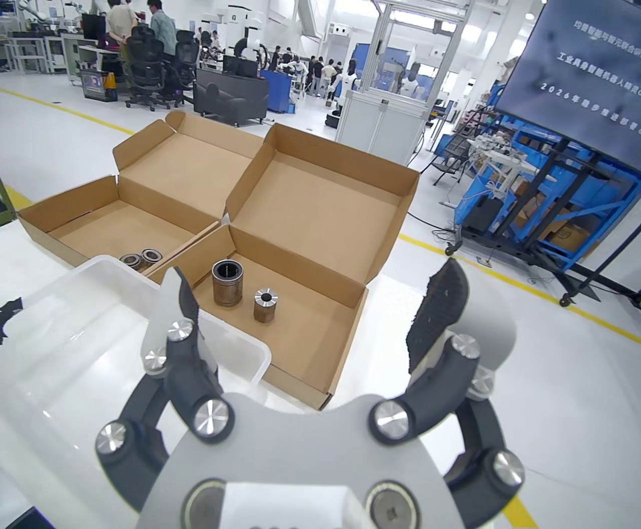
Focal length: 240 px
### I want the depth gap: how far behind the point at (467, 342) is the point at (177, 254) in millimeters?
333 millimetres.

### Who is nearer to the camera, the point at (488, 208) or the point at (92, 448)?
The point at (92, 448).

### How far back from the lens is the point at (493, 25) in millimeters?
3702 millimetres.

### Pick the nearer of the point at (514, 183) and the point at (322, 284).
The point at (322, 284).

### Could you tell me how far apart the point at (493, 25) and the point at (514, 183) really are in millimeters?
4026 millimetres.

